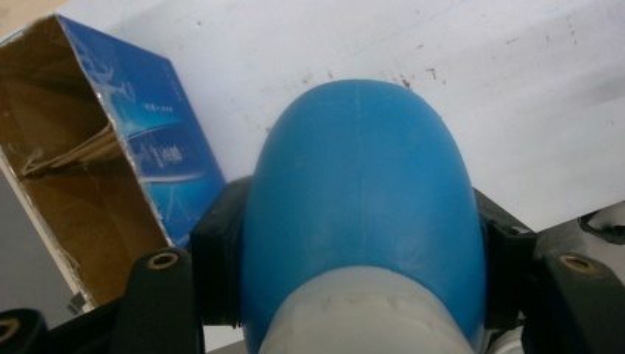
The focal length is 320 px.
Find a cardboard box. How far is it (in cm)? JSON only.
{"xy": [106, 155], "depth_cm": 34.3}
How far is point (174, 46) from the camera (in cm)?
40.0
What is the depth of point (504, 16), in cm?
37.3
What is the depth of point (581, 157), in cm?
39.4
